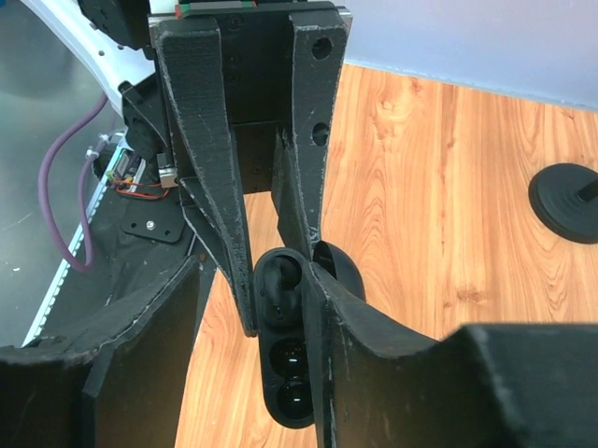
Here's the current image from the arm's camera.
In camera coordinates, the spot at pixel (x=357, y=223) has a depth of 49 centimetres.
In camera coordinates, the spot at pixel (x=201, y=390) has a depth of 39 centimetres.
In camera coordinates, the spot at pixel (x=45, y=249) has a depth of 42 centimetres.
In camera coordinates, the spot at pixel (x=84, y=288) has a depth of 41 centimetres.
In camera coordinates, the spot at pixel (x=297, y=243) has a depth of 17 centimetres.
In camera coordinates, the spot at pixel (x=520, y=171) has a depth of 55 centimetres.
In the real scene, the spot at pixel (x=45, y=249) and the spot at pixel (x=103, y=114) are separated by 20 centimetres, point to point.
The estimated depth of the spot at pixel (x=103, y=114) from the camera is 51 centimetres.
